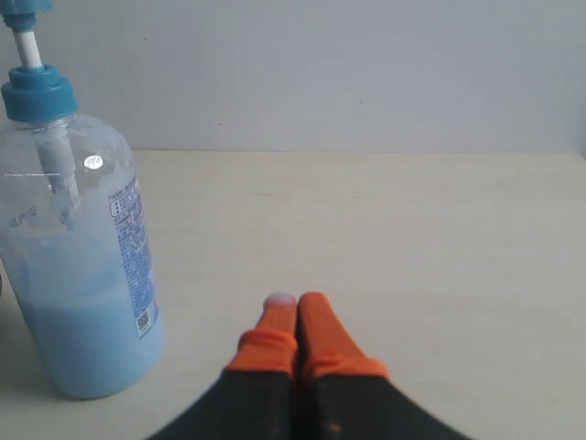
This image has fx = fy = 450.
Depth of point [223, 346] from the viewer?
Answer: Approximately 36.9 cm.
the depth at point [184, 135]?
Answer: Approximately 70.6 cm.
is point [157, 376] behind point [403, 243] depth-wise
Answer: Nope.
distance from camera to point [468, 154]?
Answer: Approximately 70.0 cm.
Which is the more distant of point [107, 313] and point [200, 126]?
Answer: Point [200, 126].
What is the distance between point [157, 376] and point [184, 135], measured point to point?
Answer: Approximately 43.7 cm.
